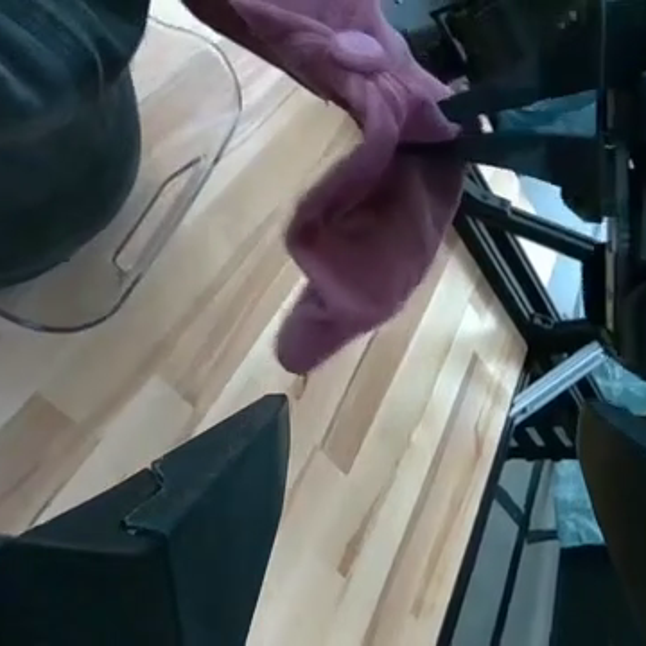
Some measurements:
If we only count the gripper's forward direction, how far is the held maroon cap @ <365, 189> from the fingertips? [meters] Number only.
0.120
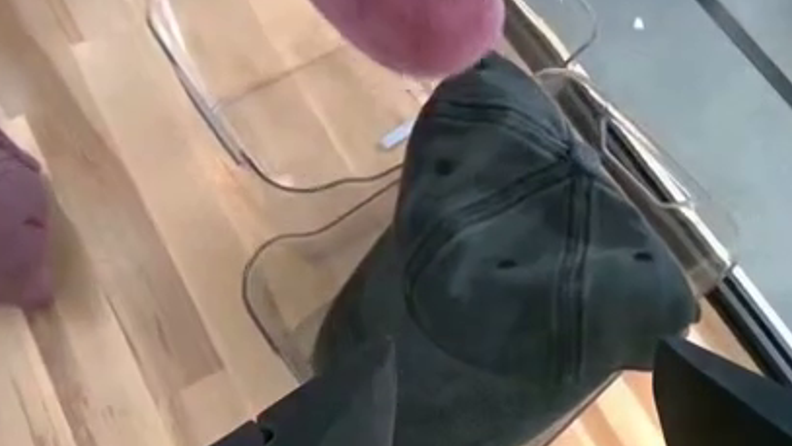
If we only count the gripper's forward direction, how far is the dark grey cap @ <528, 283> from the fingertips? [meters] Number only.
0.172
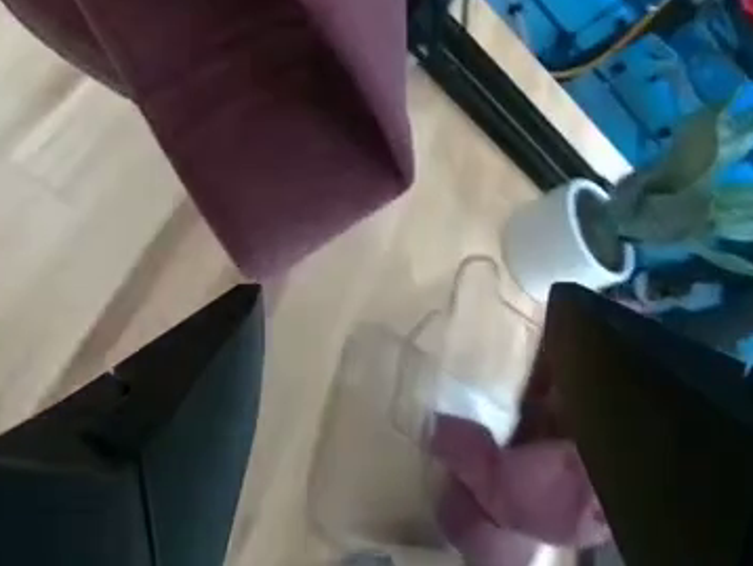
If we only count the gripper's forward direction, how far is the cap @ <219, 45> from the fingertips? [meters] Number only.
0.009
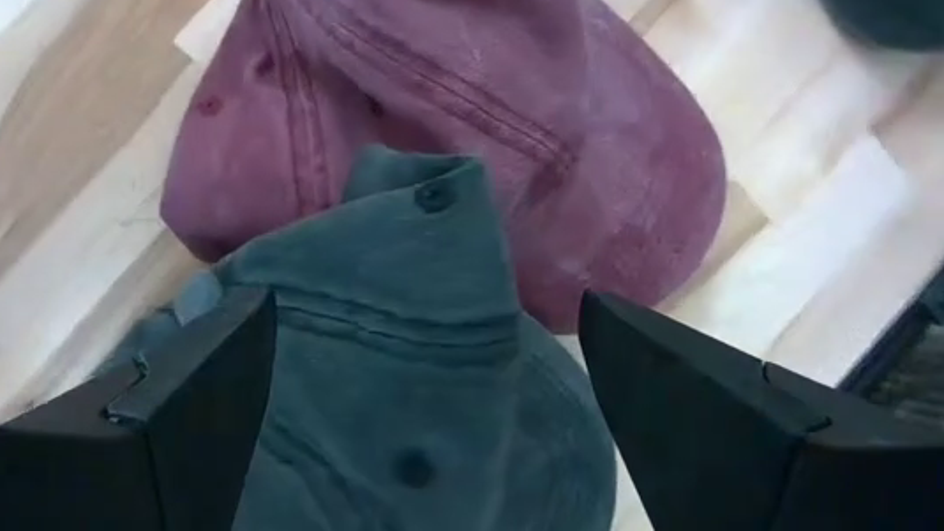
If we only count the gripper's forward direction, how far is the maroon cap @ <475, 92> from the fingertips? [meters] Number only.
0.081
